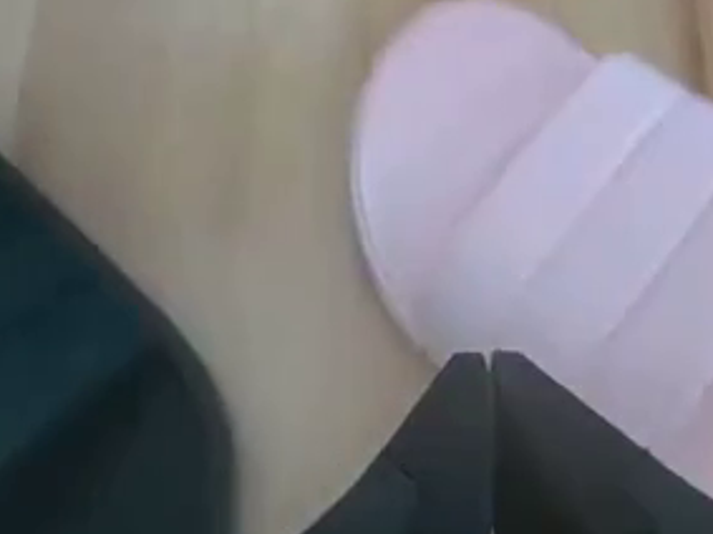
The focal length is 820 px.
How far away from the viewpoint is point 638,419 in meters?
0.181

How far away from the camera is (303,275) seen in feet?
0.807

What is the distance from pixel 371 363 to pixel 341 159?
2.52 inches

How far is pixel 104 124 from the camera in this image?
0.259 metres

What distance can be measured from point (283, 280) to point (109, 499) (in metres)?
0.076

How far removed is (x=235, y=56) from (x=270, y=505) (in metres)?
0.139

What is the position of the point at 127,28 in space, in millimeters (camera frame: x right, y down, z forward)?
(-74, -77, 268)

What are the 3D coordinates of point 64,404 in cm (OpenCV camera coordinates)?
(-6.6, 3.1, 19.1)

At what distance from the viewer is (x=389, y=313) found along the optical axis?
24.2 centimetres

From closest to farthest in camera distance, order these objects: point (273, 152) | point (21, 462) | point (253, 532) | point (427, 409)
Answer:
point (427, 409)
point (21, 462)
point (253, 532)
point (273, 152)

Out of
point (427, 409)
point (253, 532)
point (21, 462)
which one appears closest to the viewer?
point (427, 409)

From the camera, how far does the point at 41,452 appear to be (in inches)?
7.57

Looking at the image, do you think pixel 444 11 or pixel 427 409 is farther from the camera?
pixel 444 11

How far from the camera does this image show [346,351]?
0.240 meters

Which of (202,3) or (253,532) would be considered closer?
(253,532)

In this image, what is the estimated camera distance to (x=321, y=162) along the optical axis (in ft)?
0.838

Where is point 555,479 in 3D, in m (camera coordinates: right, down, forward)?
(0.017, 0.019, 0.071)

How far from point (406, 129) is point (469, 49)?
0.101ft

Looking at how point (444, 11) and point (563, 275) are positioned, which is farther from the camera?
point (444, 11)

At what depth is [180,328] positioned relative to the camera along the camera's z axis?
242 mm

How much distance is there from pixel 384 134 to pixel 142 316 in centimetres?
8.2

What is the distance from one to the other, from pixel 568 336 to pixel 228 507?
98mm

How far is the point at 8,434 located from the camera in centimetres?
18.7
